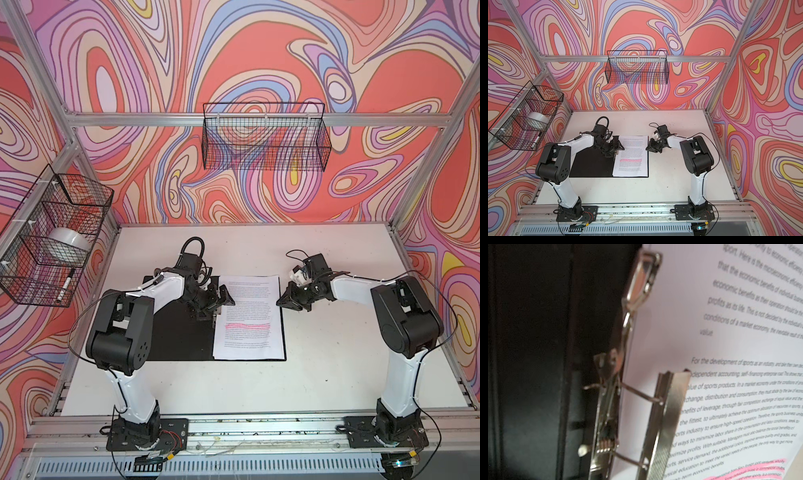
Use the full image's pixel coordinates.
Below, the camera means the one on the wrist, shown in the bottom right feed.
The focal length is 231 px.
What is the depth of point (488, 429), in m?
0.07
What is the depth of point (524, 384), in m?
0.07
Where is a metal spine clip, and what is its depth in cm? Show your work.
Position in the image: (653, 456)
Endpoints: (594, 397), (678, 420)
Size in pixels = sqrt((678 - 594)**2 + (420 - 397)**2) = 87 px
Physical size ~ 3.1 cm
Depth = focal length * physical size / size in pixels = 231 * 3.1 / 87 = 8.2 cm
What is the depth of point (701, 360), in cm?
11.1
